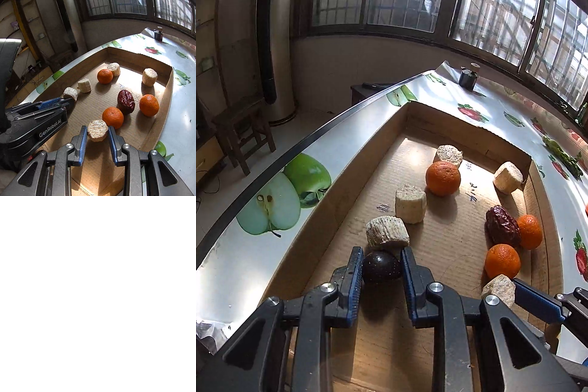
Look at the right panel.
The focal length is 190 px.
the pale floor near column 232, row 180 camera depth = 100.5 centimeters
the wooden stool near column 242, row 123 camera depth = 107.8 centimeters
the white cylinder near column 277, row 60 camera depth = 104.1 centimeters
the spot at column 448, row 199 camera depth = 17.7 centimeters
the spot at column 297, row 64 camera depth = 128.7 centimeters
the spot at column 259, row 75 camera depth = 105.9 centimeters
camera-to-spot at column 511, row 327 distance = 4.8 centimeters
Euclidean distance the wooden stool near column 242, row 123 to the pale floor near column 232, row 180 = 50.0 centimeters
